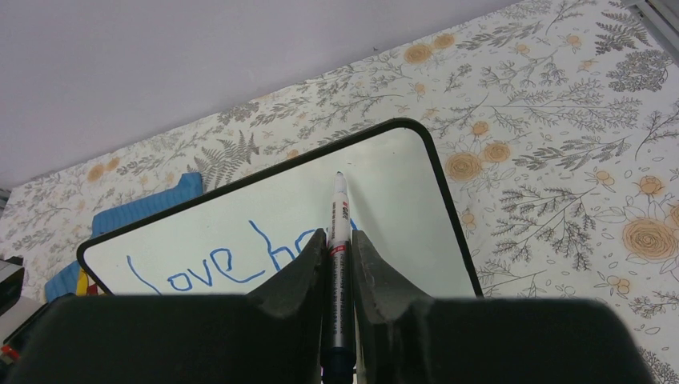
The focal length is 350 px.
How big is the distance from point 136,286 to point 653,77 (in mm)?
565

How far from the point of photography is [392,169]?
0.230 meters

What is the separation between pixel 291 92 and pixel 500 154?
1.094 feet

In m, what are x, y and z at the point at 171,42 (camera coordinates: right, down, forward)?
(-0.242, -0.217, 0.485)

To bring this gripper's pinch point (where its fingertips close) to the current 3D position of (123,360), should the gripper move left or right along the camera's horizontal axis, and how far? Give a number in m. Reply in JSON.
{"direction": "left", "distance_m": 0.019}

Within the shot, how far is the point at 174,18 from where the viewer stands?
45.5 cm

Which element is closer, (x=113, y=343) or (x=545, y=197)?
(x=113, y=343)

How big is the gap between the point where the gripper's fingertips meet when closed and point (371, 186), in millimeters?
93

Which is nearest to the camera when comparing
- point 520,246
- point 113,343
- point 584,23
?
point 113,343

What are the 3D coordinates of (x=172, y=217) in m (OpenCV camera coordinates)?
(-0.129, 0.016, 0.260)

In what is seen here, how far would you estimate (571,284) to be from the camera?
0.319 metres

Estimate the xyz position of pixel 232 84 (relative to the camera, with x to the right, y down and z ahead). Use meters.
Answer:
(-0.182, -0.184, 0.567)

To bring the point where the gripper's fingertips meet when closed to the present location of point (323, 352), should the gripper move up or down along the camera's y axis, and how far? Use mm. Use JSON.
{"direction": "down", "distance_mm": 24}

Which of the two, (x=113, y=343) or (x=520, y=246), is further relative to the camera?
(x=520, y=246)

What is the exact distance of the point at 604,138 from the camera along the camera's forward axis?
0.367 meters

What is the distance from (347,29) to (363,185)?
35.8 centimetres

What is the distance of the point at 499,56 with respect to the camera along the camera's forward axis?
1.504 ft

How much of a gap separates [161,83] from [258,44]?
175 mm

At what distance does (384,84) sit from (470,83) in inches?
4.67

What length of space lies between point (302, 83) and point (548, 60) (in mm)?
350

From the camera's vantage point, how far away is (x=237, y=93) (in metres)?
0.583

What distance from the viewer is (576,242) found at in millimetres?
333

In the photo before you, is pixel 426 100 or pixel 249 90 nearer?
pixel 426 100

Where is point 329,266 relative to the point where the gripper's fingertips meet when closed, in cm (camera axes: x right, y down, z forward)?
(-0.4, 0.7, -2.7)

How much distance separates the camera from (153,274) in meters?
0.283

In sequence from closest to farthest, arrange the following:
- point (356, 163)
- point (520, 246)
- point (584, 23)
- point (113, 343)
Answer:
point (113, 343), point (356, 163), point (520, 246), point (584, 23)

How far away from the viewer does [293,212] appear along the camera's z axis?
250mm
